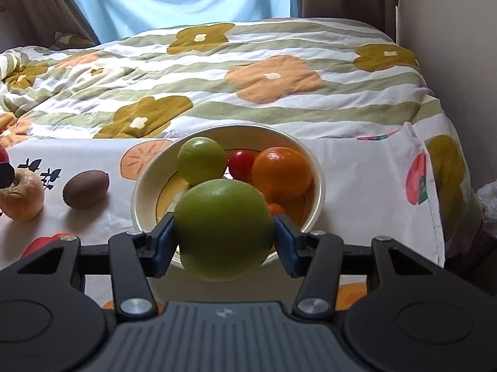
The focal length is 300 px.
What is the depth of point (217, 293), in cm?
25.5
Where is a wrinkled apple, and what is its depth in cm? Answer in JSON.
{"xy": [20, 201], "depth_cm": 32.3}
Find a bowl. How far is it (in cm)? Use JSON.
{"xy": [158, 192], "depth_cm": 34.8}
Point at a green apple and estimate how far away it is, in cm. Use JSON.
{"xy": [223, 219], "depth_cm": 11.8}
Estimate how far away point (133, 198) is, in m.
0.314
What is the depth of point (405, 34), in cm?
113.6
